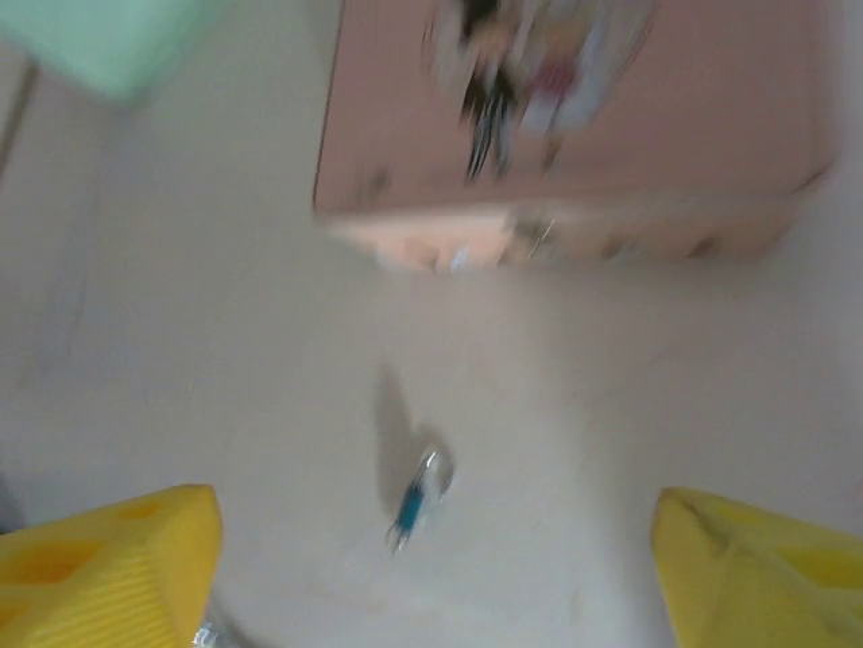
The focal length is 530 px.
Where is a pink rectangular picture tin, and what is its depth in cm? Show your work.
Pixel: (502, 131)
Edges: (324, 135), (828, 135)
Size in pixels = 828 - 324 = 504 px
Physical size ~ 24.1 cm
Distance from the camera = focal length * physical size / size in pixels = 530 * 24.1 / 504 = 25.3 cm
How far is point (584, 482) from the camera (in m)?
0.29
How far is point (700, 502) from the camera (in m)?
0.09
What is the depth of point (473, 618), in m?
0.30
